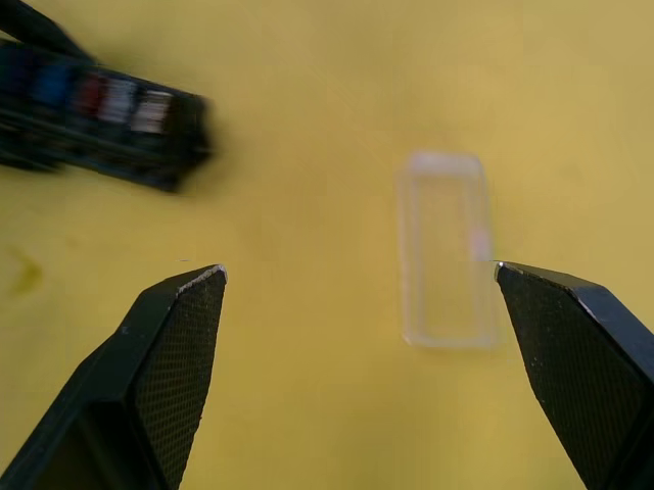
I'd like the distance from the camera to the fuse box at (101, 123). A rough figure will do. 0.17 m
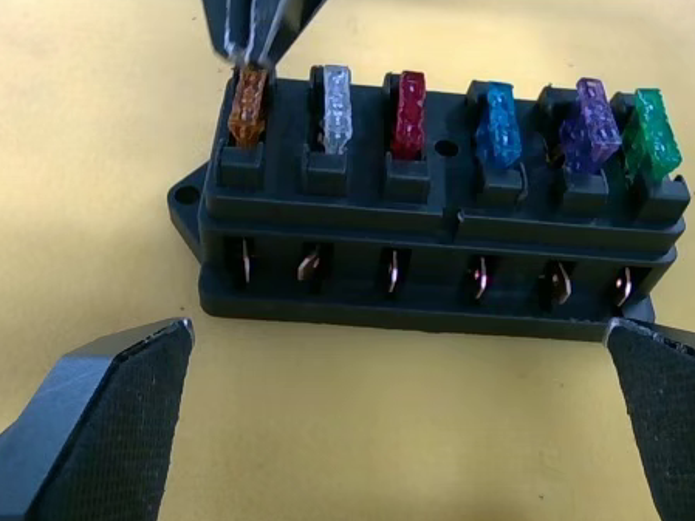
I'd like the distance from the camera to the amber fuse at (249, 107). A rough figure will do. 0.12 m
